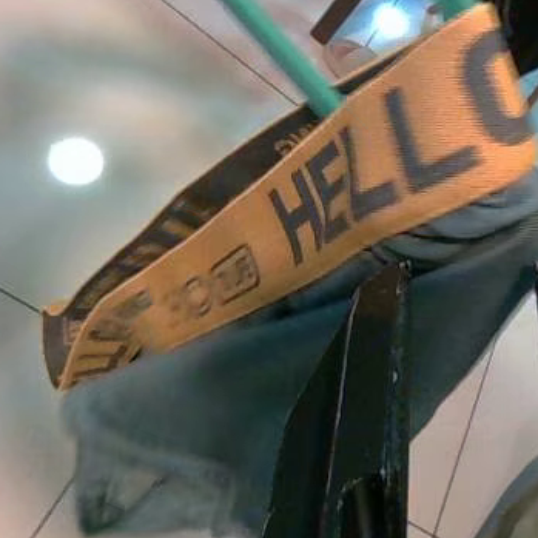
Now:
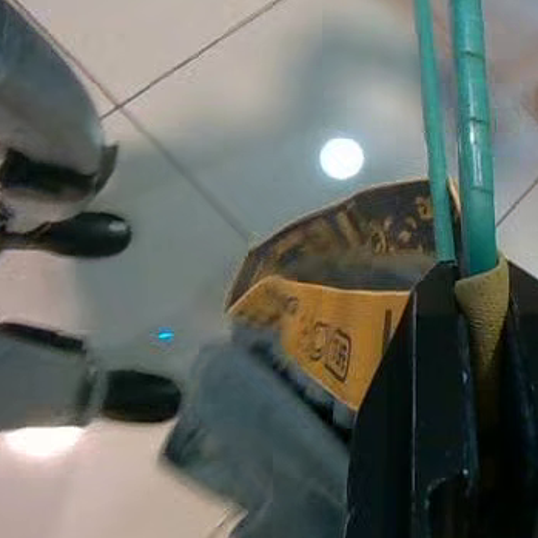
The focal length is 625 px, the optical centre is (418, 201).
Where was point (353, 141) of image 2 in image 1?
[88, 141]
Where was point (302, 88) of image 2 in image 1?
[6, 86]
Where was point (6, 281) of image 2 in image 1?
out of view
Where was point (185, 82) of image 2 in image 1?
out of view
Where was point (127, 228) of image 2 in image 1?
out of view
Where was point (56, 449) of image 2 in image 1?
out of view
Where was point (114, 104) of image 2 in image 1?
out of view
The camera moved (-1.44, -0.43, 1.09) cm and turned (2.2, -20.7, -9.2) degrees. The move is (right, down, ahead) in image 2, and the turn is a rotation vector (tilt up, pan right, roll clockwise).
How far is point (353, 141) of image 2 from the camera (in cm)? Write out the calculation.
In image 1: (88, 141)
Lens distortion: small
Corrected for the turn = (88, 141) rotated by (-2.2, 20.7, 9.2) degrees = (350, 141)
Shift in x = 350 - 353 = -3 px, too small to triangulate
Estimated depth ≈ 99.3 cm
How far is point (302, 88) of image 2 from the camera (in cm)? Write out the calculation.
In image 1: (6, 86)
Lens distortion: small
Corrected for the turn = (6, 86) rotated by (-2.2, 20.7, 9.2) degrees = (295, 87)
Shift in x = 295 - 302 = -7 px, too small to triangulate
Estimated depth ≈ 99.4 cm
